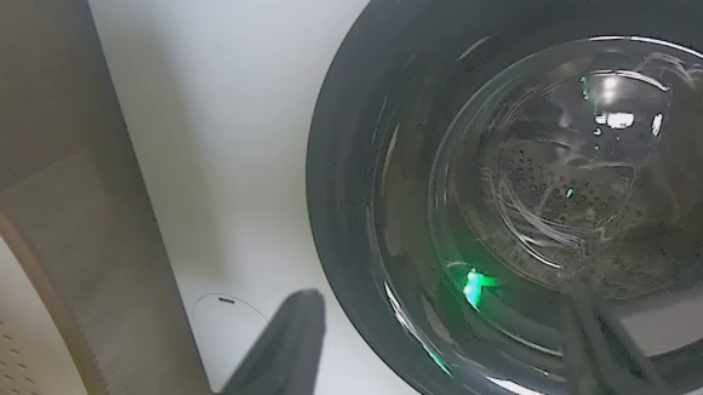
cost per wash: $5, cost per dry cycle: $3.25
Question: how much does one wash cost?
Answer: $5 per wash

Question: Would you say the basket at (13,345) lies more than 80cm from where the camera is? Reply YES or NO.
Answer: NO

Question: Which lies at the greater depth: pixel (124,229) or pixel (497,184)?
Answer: pixel (124,229)

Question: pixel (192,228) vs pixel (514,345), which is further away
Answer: pixel (192,228)

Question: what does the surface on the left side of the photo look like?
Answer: it's a plain brownish surface running alongside the white panel.

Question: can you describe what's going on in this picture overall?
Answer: it's a close-up of a white front-loading washer with a dark-rimmed glass door that looks closed. bright green light and white glare reflect off the glass. at the lower left there's part of a pale, curved thing with small holes, and a dark gripper finger pokes in from the bottom.

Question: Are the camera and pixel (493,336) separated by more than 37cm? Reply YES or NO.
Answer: YES

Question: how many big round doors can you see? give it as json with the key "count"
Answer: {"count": 1}

